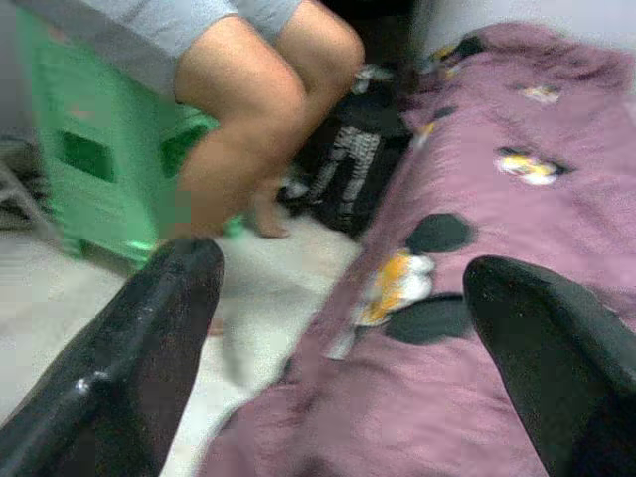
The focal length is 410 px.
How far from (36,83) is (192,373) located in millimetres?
895

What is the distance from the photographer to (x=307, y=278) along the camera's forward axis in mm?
995

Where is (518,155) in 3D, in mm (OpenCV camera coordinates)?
(367, -150, 736)

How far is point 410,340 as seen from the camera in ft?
1.252

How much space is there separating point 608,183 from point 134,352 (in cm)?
79.7

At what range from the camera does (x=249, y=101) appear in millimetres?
554

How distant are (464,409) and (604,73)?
1.177m

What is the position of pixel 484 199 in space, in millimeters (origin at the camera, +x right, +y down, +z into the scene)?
(242, -55, 587)

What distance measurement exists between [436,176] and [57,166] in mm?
758

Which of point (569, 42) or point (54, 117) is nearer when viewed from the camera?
point (54, 117)

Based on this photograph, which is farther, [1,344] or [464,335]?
[1,344]

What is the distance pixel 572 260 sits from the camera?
1.567 feet

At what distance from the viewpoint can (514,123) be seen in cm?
83.9

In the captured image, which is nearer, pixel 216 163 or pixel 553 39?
pixel 216 163

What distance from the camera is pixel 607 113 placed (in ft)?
3.059

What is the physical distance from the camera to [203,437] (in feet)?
2.269

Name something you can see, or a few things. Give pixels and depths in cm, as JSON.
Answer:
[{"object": "green stool", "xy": [94, 159], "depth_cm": 78.8}]

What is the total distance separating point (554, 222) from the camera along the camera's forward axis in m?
0.551
